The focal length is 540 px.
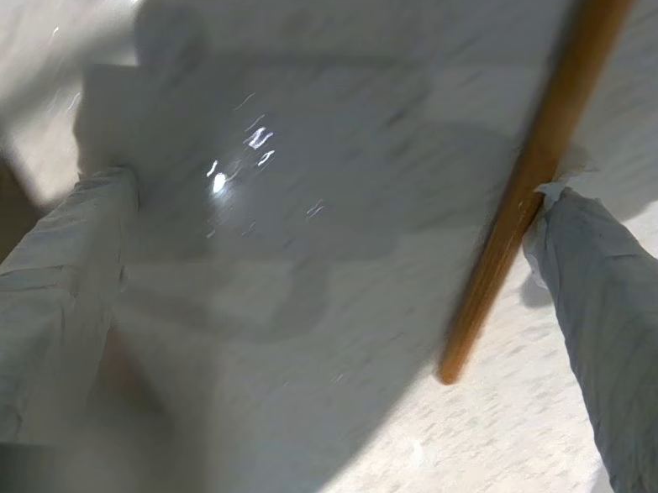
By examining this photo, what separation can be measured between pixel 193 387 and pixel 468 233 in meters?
0.10

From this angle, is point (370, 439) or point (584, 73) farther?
point (370, 439)

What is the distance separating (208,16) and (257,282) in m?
0.07

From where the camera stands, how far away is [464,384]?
18.0 cm

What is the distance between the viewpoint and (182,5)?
9.5cm

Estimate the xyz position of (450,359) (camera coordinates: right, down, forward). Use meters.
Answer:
(0.036, 0.034, 0.170)

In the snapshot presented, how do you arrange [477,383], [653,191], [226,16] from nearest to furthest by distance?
[226,16] < [653,191] < [477,383]

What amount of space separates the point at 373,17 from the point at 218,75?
31 mm

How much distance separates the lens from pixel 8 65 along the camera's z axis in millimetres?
99

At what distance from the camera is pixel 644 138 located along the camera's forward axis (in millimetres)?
120

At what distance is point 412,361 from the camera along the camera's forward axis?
0.557ft

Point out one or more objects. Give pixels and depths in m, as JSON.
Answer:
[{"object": "speckled counter", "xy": [544, 450], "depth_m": 0.212}]

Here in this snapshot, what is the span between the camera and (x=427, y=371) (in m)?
0.17

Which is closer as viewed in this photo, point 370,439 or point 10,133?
point 10,133

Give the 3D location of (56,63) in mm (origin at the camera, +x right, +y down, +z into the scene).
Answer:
(-52, -35, 100)

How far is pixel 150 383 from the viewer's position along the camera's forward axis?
0.562 ft

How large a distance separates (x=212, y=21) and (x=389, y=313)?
9.1 cm

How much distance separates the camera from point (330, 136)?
11.5 centimetres
